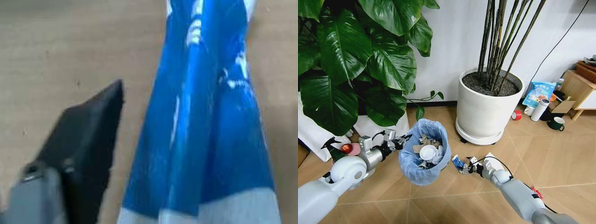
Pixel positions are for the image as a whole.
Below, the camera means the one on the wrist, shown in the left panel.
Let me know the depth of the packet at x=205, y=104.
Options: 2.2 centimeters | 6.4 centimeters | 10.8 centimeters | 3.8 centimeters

10.8 centimeters

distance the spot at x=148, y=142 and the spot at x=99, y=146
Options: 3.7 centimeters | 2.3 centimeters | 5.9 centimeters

3.7 centimeters

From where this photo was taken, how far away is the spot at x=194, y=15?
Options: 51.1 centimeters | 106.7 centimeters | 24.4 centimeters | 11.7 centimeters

11.7 centimeters

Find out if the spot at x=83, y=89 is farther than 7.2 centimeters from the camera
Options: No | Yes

Yes

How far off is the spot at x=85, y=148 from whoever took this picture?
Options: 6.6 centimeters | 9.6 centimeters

9.6 centimeters

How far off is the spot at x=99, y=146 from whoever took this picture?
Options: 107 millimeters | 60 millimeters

107 millimeters

